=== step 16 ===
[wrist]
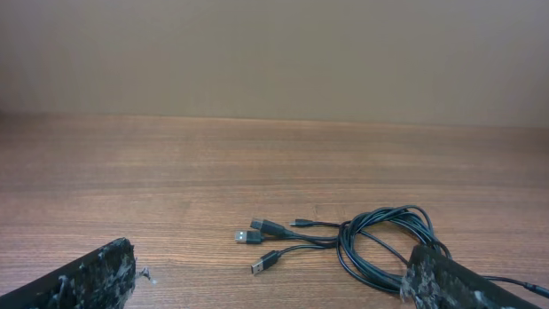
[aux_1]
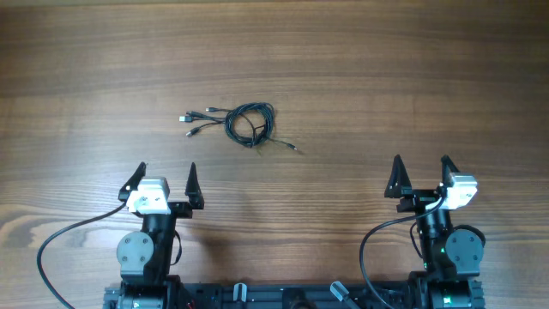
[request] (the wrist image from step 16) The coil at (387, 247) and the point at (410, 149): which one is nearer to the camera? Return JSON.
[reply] {"estimate": "coil at (387, 247)"}
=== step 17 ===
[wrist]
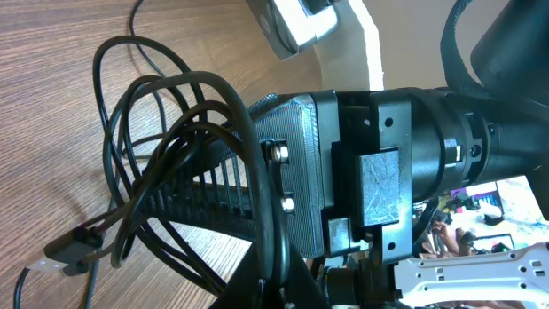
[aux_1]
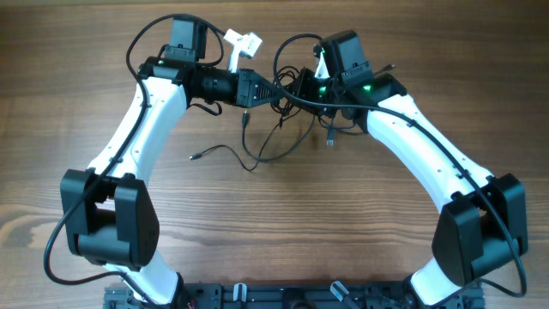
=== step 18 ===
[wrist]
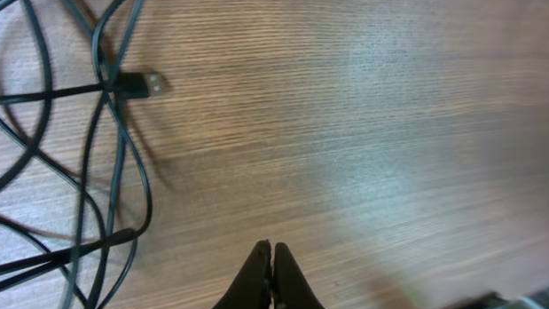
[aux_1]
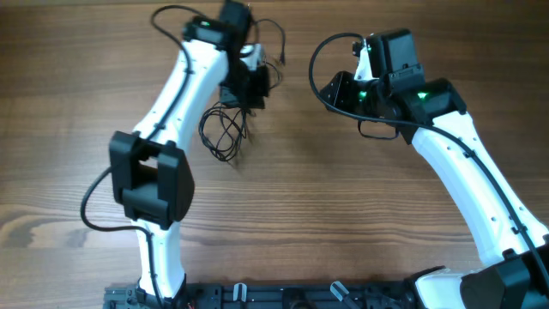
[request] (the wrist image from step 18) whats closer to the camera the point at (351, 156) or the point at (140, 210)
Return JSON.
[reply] {"estimate": "point at (140, 210)"}
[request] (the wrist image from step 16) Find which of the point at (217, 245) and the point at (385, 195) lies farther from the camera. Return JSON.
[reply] {"estimate": "point at (385, 195)"}
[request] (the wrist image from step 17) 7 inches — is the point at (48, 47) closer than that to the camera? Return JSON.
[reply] {"estimate": false}
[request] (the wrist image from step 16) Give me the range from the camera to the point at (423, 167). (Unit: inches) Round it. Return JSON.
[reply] {"estimate_in": 19}
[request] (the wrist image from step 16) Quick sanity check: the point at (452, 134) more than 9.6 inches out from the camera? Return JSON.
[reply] {"estimate": true}
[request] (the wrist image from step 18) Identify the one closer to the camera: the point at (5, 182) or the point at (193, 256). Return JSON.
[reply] {"estimate": "point at (5, 182)"}
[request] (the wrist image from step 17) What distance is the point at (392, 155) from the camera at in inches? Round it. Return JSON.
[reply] {"estimate_in": 4}
